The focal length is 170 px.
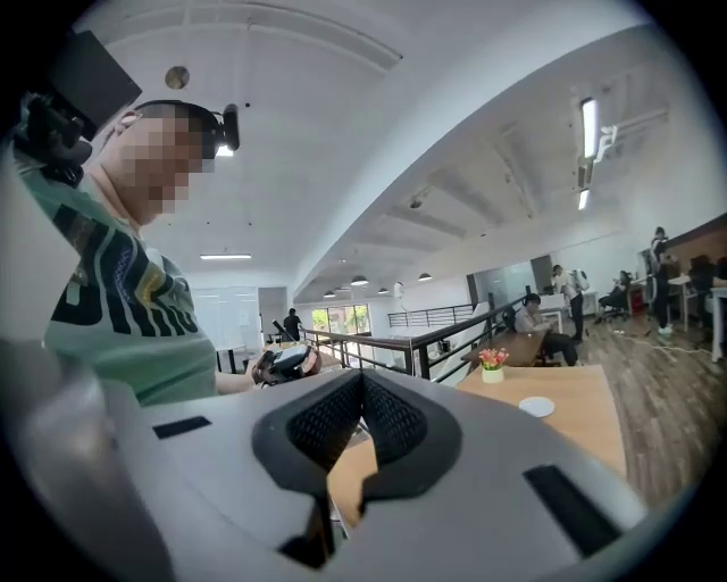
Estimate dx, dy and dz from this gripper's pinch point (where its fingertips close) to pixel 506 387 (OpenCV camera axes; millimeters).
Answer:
(756, 464, 574)

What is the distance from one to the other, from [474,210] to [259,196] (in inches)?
212.20

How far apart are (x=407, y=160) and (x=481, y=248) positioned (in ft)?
21.062

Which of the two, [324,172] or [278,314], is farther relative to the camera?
[278,314]

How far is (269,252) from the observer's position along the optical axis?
4.865 m

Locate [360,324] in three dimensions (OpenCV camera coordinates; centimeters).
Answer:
(-20.2, 179.3, 865.7)

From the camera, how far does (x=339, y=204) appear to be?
2058mm

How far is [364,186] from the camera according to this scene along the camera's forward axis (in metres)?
1.500

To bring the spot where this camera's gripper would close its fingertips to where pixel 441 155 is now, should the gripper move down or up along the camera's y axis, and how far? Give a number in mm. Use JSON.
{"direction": "up", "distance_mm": 902}

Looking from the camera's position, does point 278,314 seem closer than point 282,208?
No

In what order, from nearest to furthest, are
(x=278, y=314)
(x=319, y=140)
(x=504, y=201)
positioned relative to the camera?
(x=319, y=140), (x=504, y=201), (x=278, y=314)

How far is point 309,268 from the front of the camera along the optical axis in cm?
326.8

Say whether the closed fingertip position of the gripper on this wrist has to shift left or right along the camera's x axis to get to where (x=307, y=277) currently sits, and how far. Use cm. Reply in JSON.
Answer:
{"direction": "left", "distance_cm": 124.2}

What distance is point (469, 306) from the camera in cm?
644.4

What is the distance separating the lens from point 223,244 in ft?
14.192

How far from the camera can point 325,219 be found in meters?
2.522

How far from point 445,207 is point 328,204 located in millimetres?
3521

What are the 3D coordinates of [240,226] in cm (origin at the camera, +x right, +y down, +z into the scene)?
(-328.5, -166.0, 380.2)

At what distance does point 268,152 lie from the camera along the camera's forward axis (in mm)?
2034

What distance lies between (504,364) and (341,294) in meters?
7.262

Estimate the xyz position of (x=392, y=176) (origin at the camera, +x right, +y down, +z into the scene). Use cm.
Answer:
(20.6, -83.5, 112.8)

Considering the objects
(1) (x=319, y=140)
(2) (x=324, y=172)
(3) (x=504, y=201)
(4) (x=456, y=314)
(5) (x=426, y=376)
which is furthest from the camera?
(4) (x=456, y=314)

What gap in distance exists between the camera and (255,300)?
4.566 metres

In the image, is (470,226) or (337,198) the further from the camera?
(470,226)

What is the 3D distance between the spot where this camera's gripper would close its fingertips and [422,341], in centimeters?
124.2

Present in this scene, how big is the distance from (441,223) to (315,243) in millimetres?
4301

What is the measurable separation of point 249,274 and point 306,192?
306.0 cm
